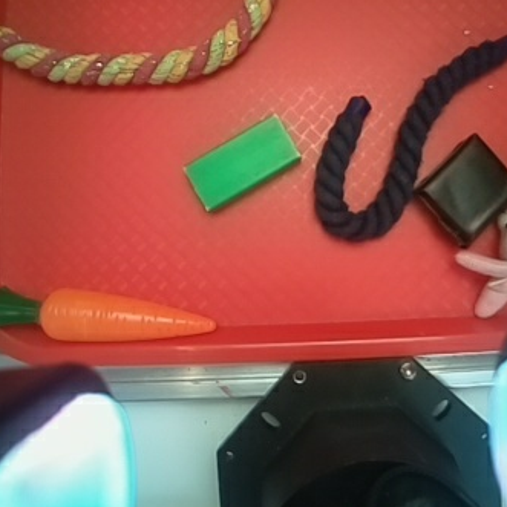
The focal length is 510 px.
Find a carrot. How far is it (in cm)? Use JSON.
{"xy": [103, 317], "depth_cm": 25.4}
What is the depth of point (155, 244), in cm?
27.7
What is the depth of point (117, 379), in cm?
26.9
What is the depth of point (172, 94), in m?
0.28
